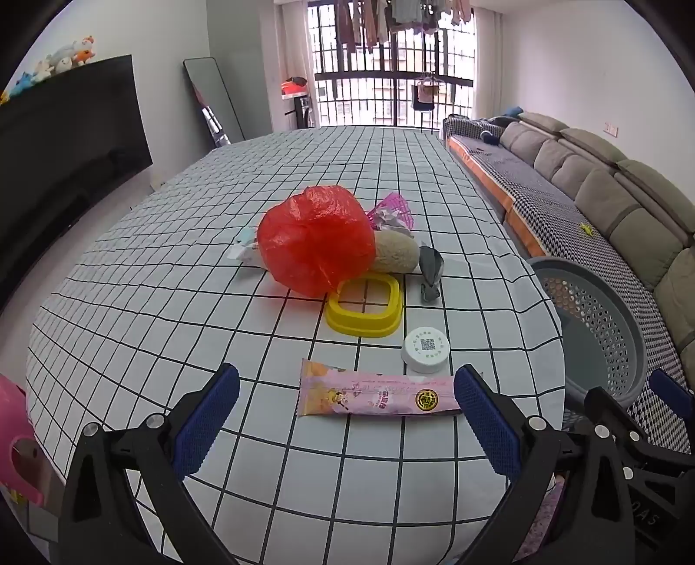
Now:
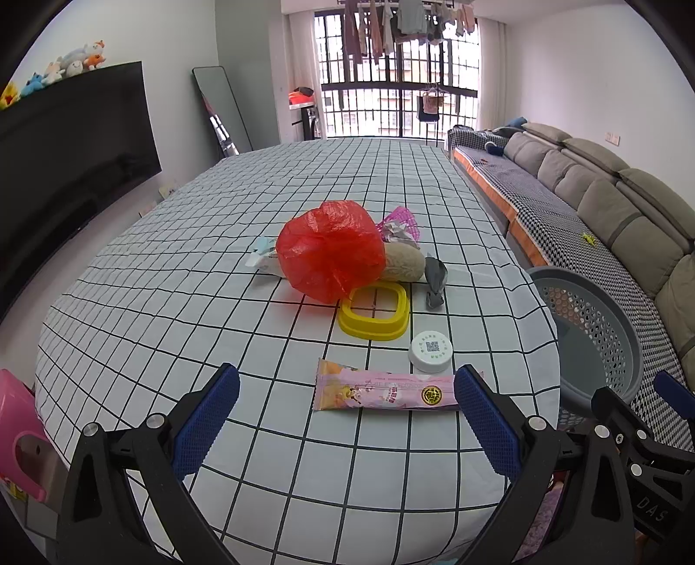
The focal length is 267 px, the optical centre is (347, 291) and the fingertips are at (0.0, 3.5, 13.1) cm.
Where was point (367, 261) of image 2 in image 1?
[354, 251]
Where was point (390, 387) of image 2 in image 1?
[380, 391]
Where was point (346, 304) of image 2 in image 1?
[333, 298]
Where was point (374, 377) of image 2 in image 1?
[363, 379]
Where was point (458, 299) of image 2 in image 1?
[455, 291]
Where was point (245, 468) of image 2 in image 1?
[226, 477]
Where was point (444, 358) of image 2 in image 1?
[440, 358]
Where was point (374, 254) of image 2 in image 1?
[362, 244]
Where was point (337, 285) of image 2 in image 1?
[323, 277]
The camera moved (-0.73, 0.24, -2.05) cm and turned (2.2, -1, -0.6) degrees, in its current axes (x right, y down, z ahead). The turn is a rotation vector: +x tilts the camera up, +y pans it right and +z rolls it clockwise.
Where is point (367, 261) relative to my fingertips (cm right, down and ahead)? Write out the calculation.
Same point in image 1: (354, 251)
Lens distortion: small
Without the rotation = (354, 251) rotated by (-2.2, 1, 0.6) degrees = (359, 262)
Parallax in x = 359 - 367 = -8 px, too small to triangulate
Depth by eye ≈ 23.6 cm
Right of the camera = (x - centre x) · depth / focal length = (367 - 347) · 23.6 / 267 = 1.8 cm
Down from the camera = (y - centre y) · depth / focal length = (261 - 291) · 23.6 / 267 = -2.7 cm
From the fingertips = (right, down, depth) - fingertips = (1.8, -2.7, 23.6) - (0.0, 3.5, 13.1) = (1.8, -6.2, 10.5) cm
Would the fingertips close on that exact spot? no
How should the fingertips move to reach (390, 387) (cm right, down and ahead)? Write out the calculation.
Same point in image 1: (380, 391)
Lens distortion: small
Without the rotation = (380, 391) rotated by (-2.2, 1, 0.6) degrees = (384, 403)
Parallax in y = 403 - 387 = 16 px
Pixels from centre = 403 - 291 = 112 px
Depth = (focal length · move down - pixels from centre · move ahead) / parallax = (267 · 0.24 - 112 · (-2.05)) / 16 = (64.08 - (-229.6)) / 16 = 293.68 / 16 = 18.4 cm
Right of the camera ≈ 3.1 cm
Down from the camera ≈ 7.0 cm
From the fingertips = (right, down, depth) - fingertips = (3.1, 7.0, 18.4) - (0.0, 3.5, 13.1) = (3.1, 3.5, 5.3) cm
Would the fingertips close on that exact spot? no
